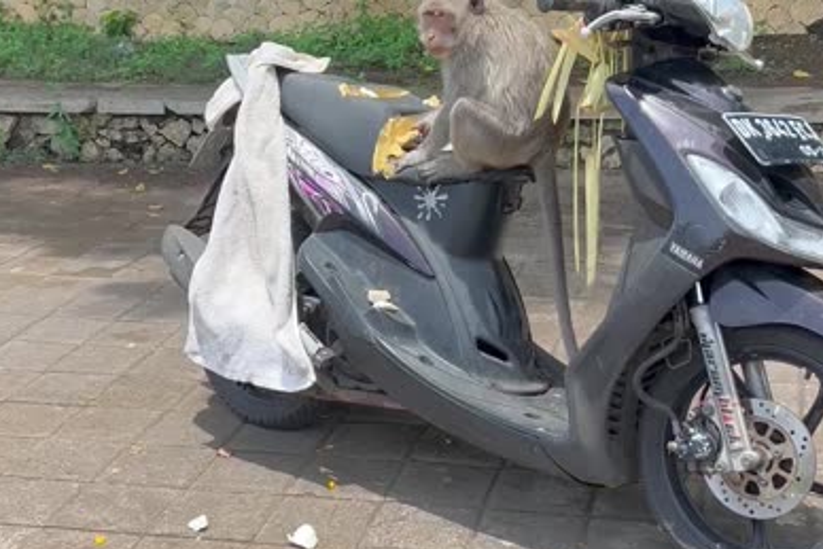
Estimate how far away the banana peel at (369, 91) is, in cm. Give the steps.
Edges: (337, 88), (409, 94)
Physical size ≈ 22.6 cm
Size in pixels = √((409 − 337)² + (94 − 88)²) = 72 px
Focal length ≈ 1360 px
Depth = focal length × physical size / size in pixels = 1360 × 22.6 / 72 = 426.9 cm
